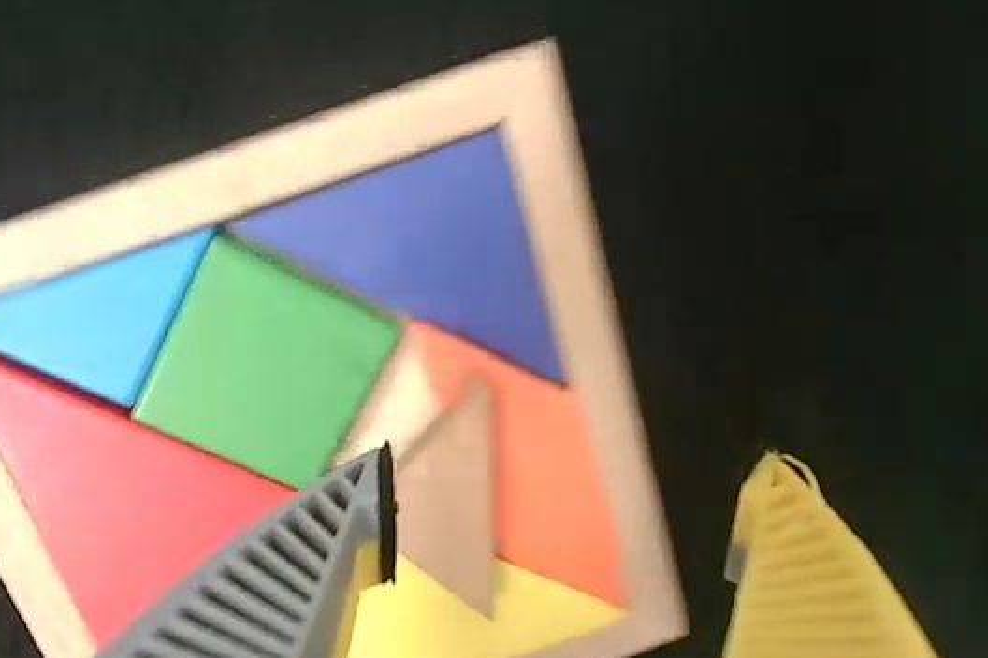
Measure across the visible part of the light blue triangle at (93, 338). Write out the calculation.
True span: about 2.3 cm
Endpoints: (73, 271), (113, 400)
Span in pixels = sqrt((113 - 73)^2 + (400 - 271)^2) = 135 px
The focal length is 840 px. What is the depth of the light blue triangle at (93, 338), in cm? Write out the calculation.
Depth = focal length * true span / span in pixels = 840 * 2.3 / 135 = 14.3 cm
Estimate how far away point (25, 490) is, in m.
0.153
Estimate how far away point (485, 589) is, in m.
0.172
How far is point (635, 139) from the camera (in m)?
0.153
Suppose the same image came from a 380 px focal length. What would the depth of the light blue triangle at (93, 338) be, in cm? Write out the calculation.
Depth = focal length * true span / span in pixels = 380 * 2.3 / 135 = 6.5 cm
